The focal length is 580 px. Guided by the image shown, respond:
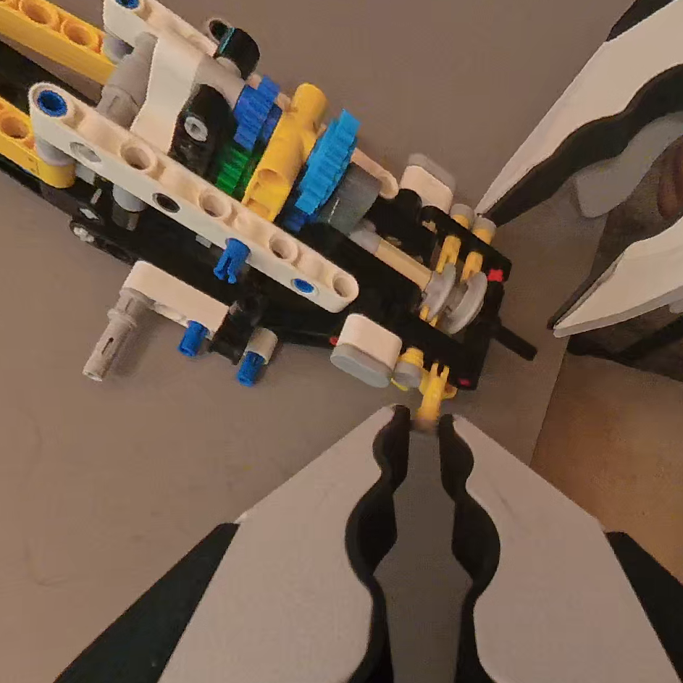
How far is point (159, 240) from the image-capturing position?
0.546 feet

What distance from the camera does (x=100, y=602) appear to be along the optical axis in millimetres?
140

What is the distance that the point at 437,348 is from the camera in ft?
0.50

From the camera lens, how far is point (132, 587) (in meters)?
0.14

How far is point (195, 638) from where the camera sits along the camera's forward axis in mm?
73

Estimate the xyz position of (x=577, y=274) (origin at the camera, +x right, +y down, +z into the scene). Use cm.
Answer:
(9.1, -2.3, 22.1)

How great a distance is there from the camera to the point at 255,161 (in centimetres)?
14.5

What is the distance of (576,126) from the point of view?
172 mm

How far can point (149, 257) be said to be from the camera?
0.539 feet

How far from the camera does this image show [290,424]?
169mm

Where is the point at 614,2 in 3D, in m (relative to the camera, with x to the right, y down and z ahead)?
(0.126, -0.146, 0.286)

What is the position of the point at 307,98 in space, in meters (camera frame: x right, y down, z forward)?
(-0.005, -0.048, 0.141)
